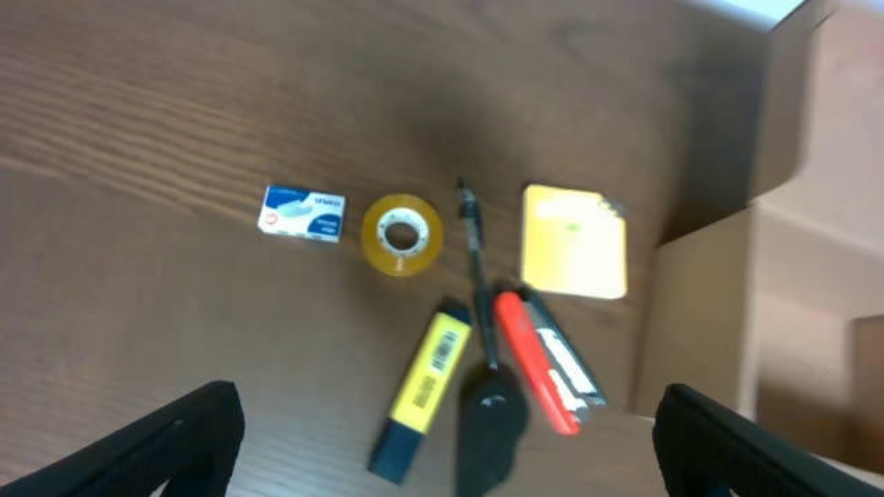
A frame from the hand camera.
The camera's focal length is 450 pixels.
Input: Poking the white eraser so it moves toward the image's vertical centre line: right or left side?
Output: left
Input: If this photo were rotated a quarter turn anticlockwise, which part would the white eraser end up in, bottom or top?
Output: bottom
